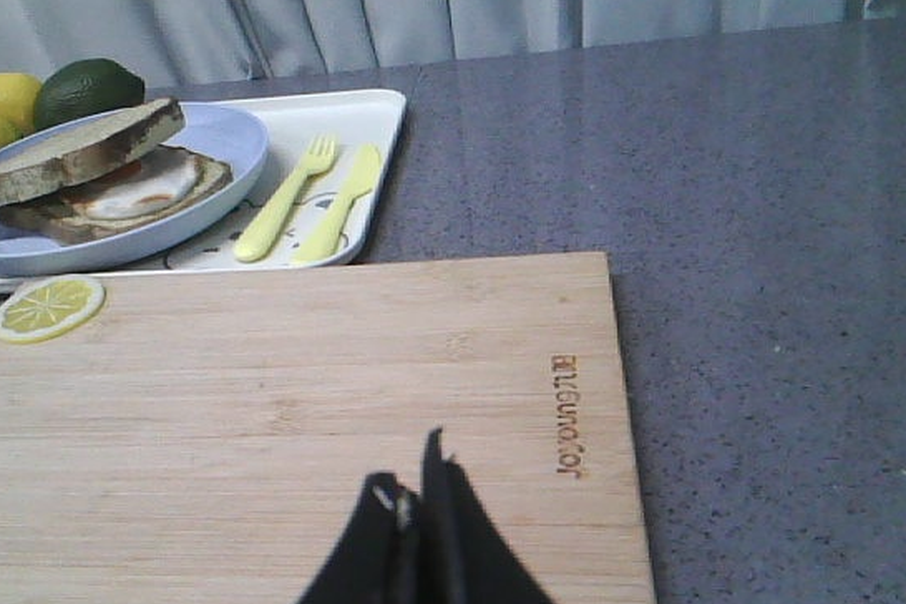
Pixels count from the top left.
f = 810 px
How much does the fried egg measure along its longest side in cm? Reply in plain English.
It comes to about 8.2cm.
